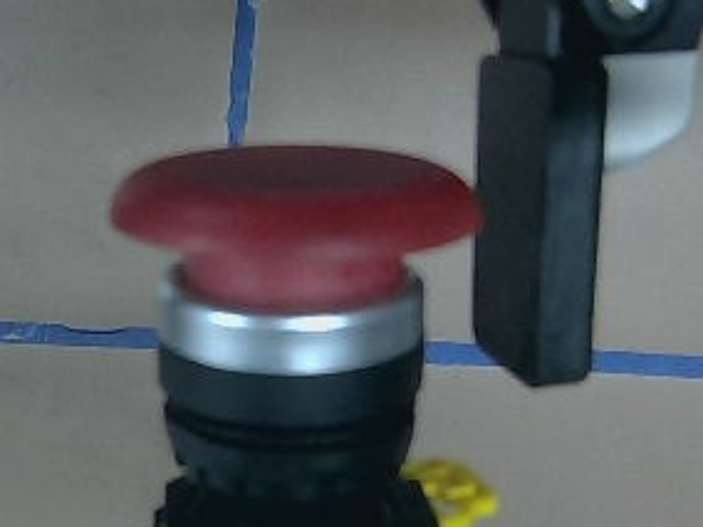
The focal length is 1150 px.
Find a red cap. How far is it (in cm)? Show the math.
Pixel: (283, 228)
Opposite edges: (120, 230), (476, 230)
Apparent span = 476 - 120 = 356 px
Actual span: about 4.0 cm
Depth = focal length * actual span / apparent span = 1150 * 4.0 / 356 = 12.9 cm
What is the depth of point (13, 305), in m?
0.52
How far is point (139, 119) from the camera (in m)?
0.55
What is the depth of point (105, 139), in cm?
54.5
